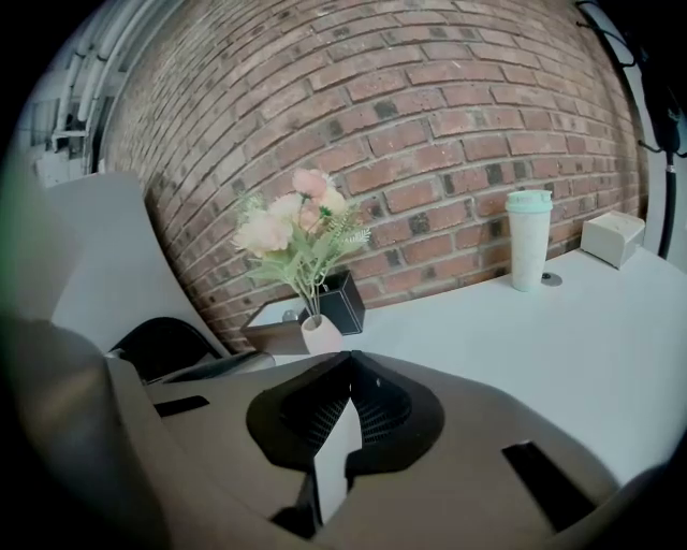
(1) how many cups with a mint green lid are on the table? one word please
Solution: one
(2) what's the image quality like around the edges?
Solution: the edges are dark and warped, like a fisheye lens.
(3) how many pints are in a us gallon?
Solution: there are 8 pints in a us gallon.
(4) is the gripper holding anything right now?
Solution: no, nothing i can see
(5) From the camera's point of view, is the small black box at pixel (341, 301) more than 500 millimeters away? Return a boolean.
Solution: false
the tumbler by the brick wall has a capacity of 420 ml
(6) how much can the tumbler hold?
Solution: 420 ml
